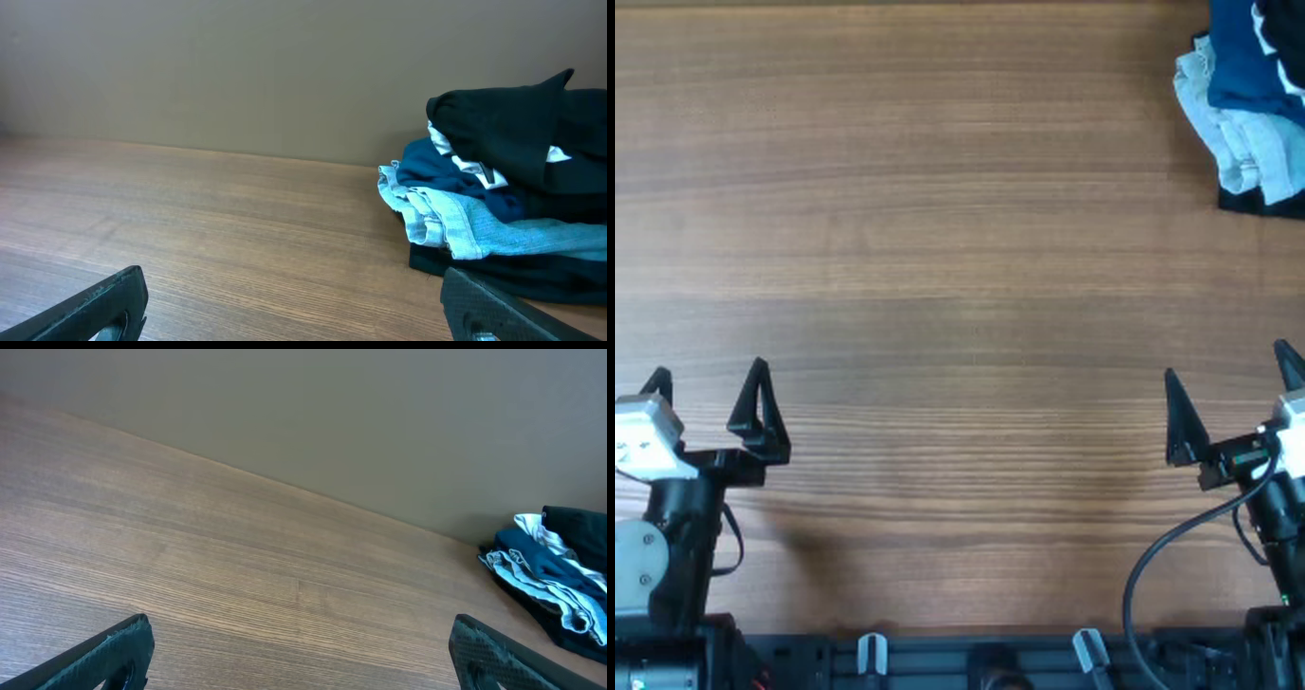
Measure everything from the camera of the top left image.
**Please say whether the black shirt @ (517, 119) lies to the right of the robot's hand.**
Yes

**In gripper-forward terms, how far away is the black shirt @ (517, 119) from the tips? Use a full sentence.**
Moving straight along its axis, the tool tip reaches the level of the black shirt @ (517, 119) after 27.7 centimeters.

